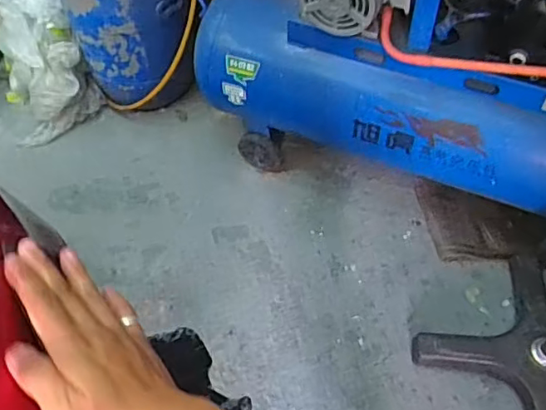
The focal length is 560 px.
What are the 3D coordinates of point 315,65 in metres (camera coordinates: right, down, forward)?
(0.116, -0.381, 1.529)

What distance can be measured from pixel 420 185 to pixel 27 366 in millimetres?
1524

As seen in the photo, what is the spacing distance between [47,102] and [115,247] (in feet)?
2.028

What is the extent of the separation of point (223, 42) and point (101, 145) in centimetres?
67.7

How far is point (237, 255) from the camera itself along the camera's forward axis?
5.481ft

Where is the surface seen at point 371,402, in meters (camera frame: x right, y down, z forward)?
(0.246, 0.488, 1.394)

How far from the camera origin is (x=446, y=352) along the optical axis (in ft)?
4.621

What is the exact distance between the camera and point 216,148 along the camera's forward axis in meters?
1.874

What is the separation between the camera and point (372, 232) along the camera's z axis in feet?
5.625

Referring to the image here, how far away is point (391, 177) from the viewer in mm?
1805

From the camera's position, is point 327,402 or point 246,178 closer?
point 327,402

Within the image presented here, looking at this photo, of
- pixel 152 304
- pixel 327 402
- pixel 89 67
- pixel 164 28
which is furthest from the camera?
pixel 89 67

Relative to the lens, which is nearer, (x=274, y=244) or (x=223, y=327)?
(x=223, y=327)

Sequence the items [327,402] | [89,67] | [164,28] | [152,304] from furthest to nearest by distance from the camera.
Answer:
[89,67], [164,28], [152,304], [327,402]

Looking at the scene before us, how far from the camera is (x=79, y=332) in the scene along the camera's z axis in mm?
414

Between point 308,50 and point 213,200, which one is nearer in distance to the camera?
point 308,50

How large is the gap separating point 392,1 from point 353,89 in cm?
23.6

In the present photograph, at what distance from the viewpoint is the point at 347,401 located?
1.399 metres

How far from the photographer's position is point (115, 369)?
15.91 inches

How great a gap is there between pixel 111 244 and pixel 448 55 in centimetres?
107.5

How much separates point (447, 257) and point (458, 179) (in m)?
0.280

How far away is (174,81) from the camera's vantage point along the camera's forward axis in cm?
193.6

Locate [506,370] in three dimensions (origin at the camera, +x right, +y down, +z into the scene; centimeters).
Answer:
(58.0, 41.1, 137.3)
